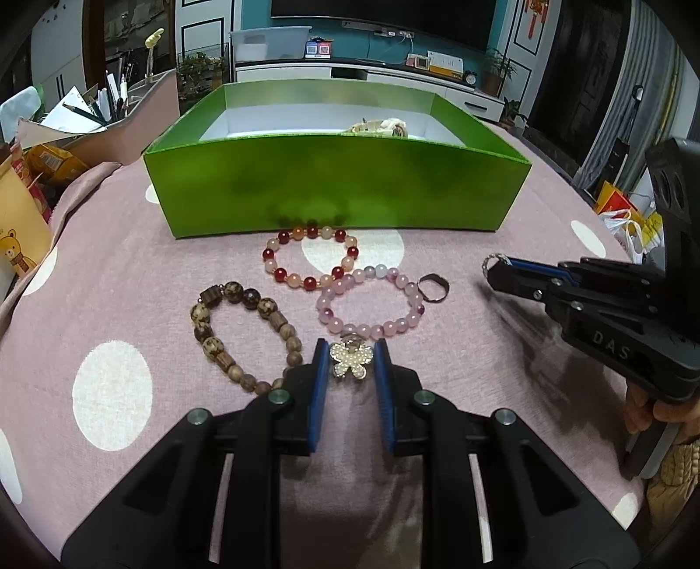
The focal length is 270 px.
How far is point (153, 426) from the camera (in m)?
0.093
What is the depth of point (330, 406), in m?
0.117
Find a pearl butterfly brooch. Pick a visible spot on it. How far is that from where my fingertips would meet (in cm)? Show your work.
Where the fingertips would meet: at (349, 347), depth ≈ 13.1 cm
Pearl butterfly brooch: at (351, 361), depth ≈ 12.6 cm
Ahead = object depth - fingertip depth = 12.6 - 13.1 = -0.5 cm
Right of the fingertips ≈ 0.1 cm
Down from the fingertips ≈ 0.6 cm
Straight-line distance = √(ahead² + right² + down²) = √((-0.5)² + 0.1² + 0.6²) = 0.8 cm
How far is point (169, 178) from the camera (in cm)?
13.3
